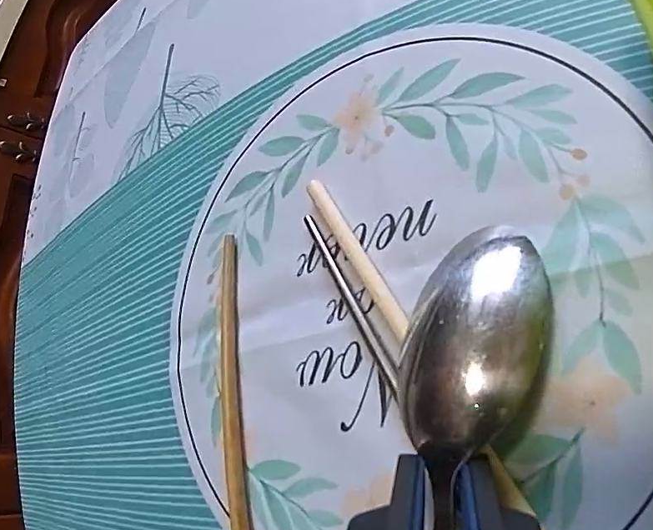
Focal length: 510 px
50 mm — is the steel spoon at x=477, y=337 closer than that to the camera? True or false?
False
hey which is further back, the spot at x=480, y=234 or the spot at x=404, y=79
spot at x=404, y=79
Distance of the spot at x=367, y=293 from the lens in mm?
158
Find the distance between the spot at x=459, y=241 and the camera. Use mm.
143
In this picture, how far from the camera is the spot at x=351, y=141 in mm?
178
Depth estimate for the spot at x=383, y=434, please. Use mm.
143
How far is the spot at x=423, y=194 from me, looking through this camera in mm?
154
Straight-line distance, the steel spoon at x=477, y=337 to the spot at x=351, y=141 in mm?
92
